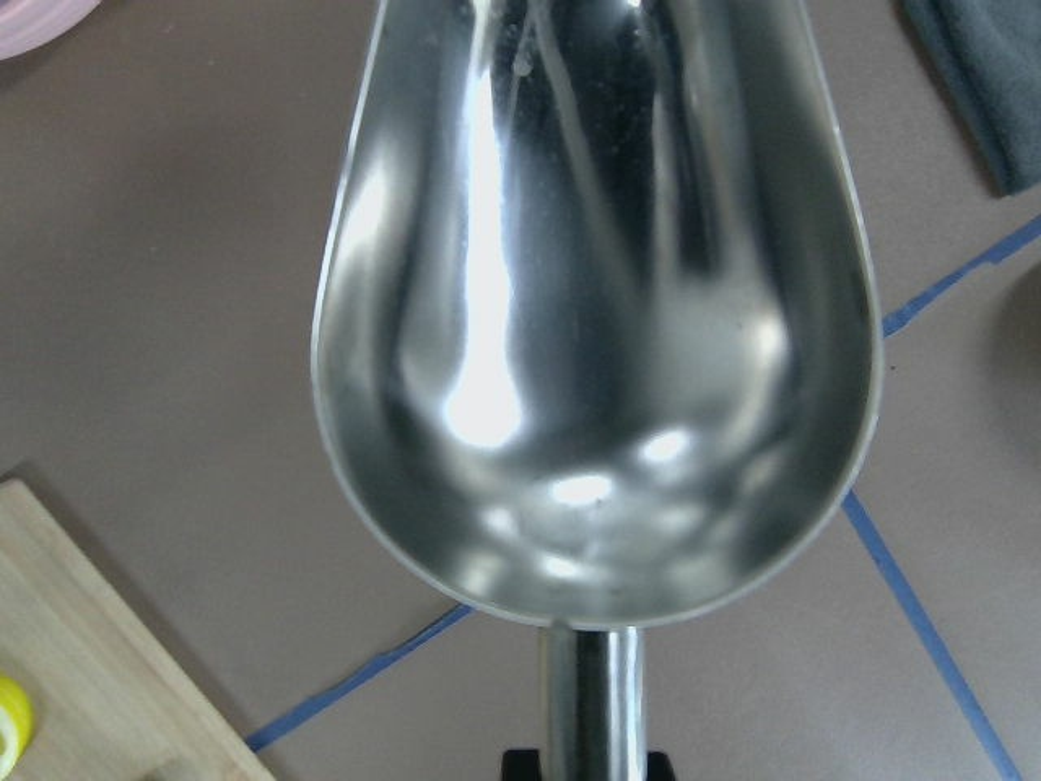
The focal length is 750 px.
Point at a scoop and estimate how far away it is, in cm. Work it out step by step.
Location: (597, 353)
Endpoints: (314, 390), (877, 390)
Span in the image = 877 - 314 = 563 px
Physical span ≈ 12.9 cm
Distance from the camera = focal length * physical span / span in the image = 750 * 12.9 / 563 = 17.2 cm
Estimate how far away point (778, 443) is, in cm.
16.1
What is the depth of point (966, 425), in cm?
41.1
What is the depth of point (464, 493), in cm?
15.6
